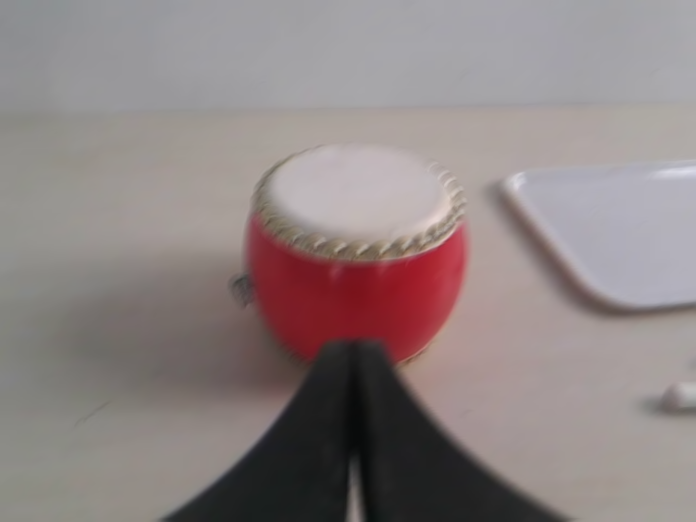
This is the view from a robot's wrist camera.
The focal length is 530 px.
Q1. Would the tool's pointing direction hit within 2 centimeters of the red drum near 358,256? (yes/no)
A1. No.

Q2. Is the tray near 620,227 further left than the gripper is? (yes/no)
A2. No.

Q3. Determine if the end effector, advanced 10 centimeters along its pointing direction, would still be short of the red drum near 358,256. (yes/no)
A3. Yes.

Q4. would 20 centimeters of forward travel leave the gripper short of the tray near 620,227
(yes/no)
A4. Yes.

